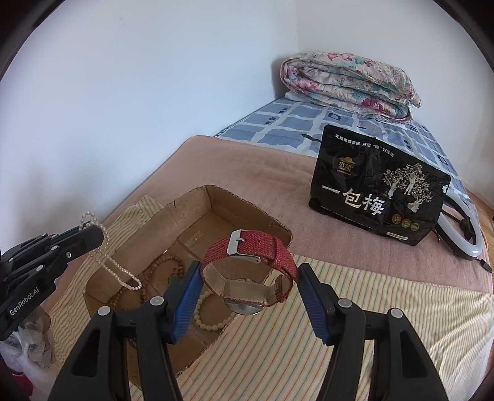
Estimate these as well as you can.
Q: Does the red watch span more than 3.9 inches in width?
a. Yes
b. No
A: b
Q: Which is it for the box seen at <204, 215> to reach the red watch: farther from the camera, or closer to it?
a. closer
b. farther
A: a
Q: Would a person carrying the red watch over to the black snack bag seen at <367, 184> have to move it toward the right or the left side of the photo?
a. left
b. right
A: b
